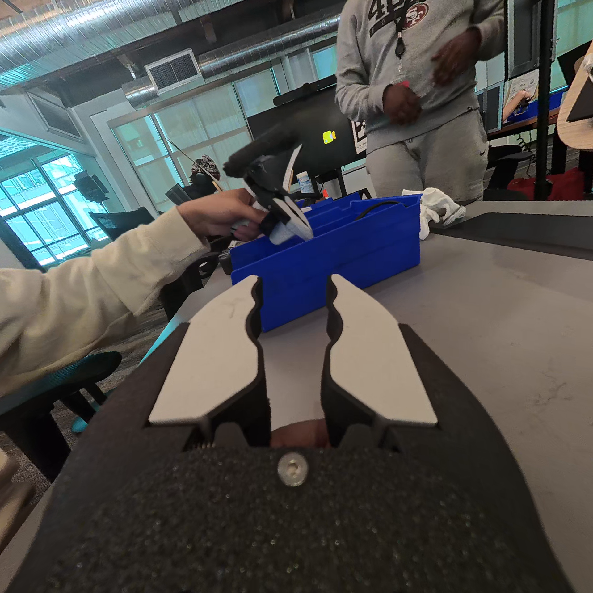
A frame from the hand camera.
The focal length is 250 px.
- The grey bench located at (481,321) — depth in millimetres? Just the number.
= 236
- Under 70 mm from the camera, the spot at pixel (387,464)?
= Yes
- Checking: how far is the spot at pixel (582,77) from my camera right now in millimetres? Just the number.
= 222
